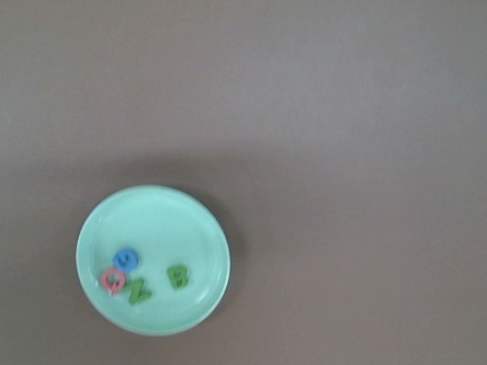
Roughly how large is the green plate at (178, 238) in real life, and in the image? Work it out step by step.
True size ≈ 19.8 cm
Edges: (77, 260), (229, 260)
Apparent size = 229 - 77 = 152 px
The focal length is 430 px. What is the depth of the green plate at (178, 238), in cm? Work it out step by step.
Depth = focal length * true size / apparent size = 430 * 19.8 / 152 = 56.0 cm
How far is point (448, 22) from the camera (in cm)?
49.3
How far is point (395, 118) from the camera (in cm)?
52.0
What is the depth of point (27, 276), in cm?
58.2
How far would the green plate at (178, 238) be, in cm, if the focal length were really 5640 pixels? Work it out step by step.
Depth = focal length * true size / apparent size = 5640 * 19.8 / 152 = 734.7 cm
